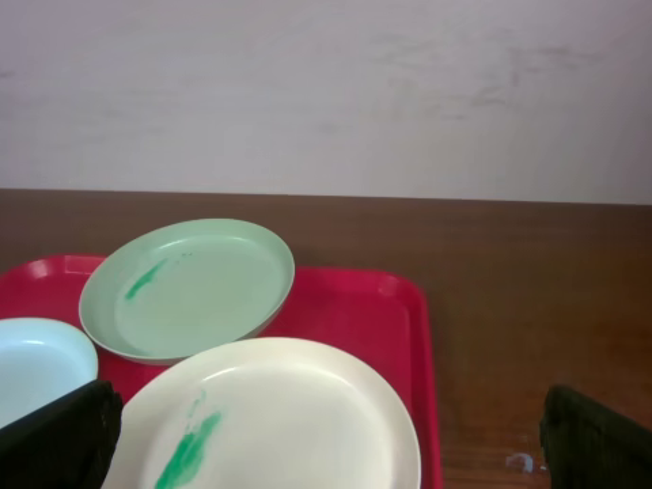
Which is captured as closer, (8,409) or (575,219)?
(8,409)

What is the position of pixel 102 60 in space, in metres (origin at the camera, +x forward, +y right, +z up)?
(0.573, -0.293, 0.241)

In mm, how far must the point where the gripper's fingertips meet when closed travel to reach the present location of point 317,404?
221

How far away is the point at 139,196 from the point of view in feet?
2.11

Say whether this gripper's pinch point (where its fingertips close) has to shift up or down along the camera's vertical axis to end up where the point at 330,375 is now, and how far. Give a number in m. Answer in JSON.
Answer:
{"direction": "down", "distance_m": 0.059}

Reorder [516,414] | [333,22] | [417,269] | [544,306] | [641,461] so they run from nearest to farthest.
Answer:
[641,461] → [516,414] → [544,306] → [417,269] → [333,22]

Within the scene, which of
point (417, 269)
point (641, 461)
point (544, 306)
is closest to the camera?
point (641, 461)

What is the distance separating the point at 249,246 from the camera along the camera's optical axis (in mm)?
459

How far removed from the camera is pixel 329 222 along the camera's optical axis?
553mm

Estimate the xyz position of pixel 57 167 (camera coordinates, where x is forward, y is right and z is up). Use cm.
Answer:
(65.9, -40.3, 11.5)

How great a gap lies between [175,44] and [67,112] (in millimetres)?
196

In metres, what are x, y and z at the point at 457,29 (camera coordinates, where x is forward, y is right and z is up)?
(0.503, 0.151, 0.248)

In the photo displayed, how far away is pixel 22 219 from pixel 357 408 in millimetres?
537

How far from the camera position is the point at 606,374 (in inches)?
12.67

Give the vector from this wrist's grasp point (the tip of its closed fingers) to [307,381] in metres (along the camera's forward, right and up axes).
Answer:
(0.222, -0.013, -0.064)

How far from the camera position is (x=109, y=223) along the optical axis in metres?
0.57

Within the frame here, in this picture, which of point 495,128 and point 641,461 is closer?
point 641,461

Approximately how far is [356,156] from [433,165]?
10.3 cm

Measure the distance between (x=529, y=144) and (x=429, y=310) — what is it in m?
0.29

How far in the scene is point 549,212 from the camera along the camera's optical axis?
21.92 inches

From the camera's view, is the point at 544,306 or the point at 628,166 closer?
the point at 544,306

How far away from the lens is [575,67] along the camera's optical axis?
1.653ft

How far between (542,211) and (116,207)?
0.57 meters

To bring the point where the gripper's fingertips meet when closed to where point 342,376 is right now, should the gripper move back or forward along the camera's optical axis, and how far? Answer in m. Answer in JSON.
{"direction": "forward", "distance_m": 0.215}

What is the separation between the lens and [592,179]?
1.847 feet

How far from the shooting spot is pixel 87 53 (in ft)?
1.87

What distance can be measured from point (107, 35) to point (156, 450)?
0.52m
